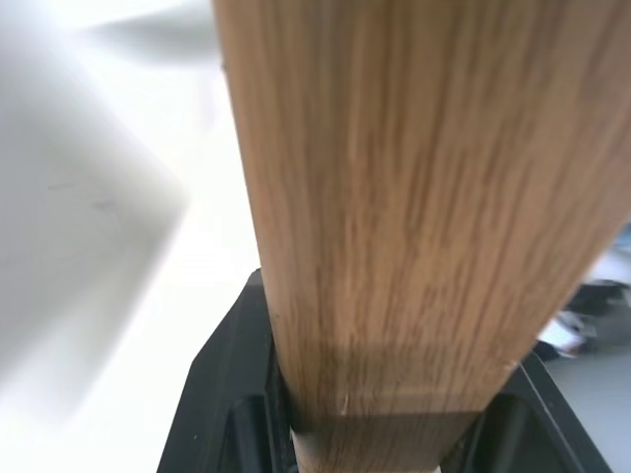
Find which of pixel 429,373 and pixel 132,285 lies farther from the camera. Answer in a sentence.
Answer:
Of pixel 429,373 and pixel 132,285, the more remote from the camera is pixel 132,285.
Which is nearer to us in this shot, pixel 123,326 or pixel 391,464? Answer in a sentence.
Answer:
Between pixel 123,326 and pixel 391,464, the one closer to the camera is pixel 391,464.
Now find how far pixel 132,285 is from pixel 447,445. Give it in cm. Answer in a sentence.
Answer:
Pixel 132,285 lies at a distance from pixel 447,445 of about 19.4 cm.
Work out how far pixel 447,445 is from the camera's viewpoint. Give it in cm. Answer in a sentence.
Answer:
The depth of pixel 447,445 is 6.4 cm.
